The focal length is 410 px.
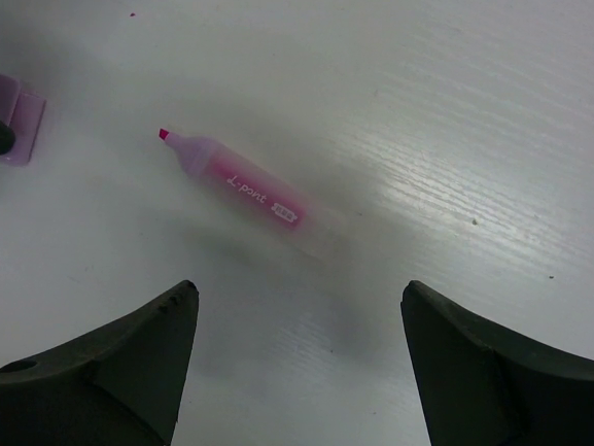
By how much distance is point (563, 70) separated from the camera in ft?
0.589

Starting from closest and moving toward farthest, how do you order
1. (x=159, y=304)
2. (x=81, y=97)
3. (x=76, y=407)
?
(x=76, y=407) → (x=159, y=304) → (x=81, y=97)

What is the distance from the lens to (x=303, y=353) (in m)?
0.208

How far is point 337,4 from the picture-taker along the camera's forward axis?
0.628 feet

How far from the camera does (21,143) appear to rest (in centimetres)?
21.8

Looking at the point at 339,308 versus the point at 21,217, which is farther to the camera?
the point at 21,217

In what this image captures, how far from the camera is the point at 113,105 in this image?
0.211 m

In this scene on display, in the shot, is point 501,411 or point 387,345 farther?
point 387,345

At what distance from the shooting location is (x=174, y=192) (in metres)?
0.211

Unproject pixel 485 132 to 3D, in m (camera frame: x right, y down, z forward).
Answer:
(0.088, -0.042, 0.187)

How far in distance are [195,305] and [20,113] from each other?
0.513 ft

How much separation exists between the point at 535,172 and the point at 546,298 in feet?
0.197

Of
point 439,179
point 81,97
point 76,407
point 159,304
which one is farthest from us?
point 81,97

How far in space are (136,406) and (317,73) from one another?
0.526 feet

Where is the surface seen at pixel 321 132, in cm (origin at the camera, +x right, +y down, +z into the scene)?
(1.2, -4.4, 19.8)

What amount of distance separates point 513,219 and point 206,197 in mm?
150

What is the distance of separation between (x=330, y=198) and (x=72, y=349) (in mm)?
137

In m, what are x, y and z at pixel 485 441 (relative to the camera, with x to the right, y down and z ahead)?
(0.038, 0.044, 0.080)

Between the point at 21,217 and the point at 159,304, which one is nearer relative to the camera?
the point at 159,304

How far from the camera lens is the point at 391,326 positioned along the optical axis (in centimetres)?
20.1

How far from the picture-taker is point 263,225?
206mm

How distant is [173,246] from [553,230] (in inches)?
7.37

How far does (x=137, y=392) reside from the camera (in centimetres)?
9.4
